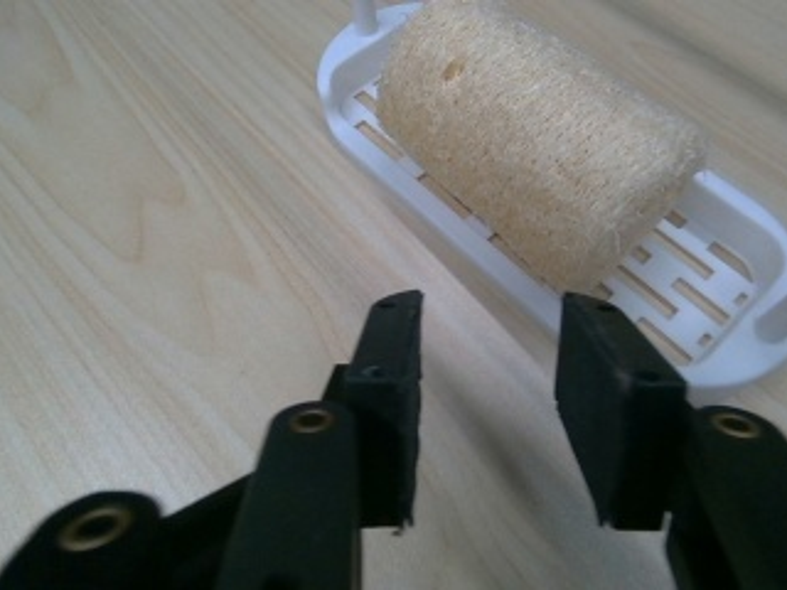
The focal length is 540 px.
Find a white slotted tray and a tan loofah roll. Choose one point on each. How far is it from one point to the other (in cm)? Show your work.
White slotted tray: at (714, 266), depth ~ 15.5 cm
Tan loofah roll: at (566, 158), depth ~ 12.0 cm
Gap across the image ~ 5.6 cm
Depth gap = 15.5 - 12.0 = 3.5 cm
Total distance = sqrt(gap across the image**2 + depth gap**2) = sqrt(5.6**2 + 3.5**2) = 6.6 cm
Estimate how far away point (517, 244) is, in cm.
13.7
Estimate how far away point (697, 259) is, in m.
0.156
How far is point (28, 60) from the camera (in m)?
0.201
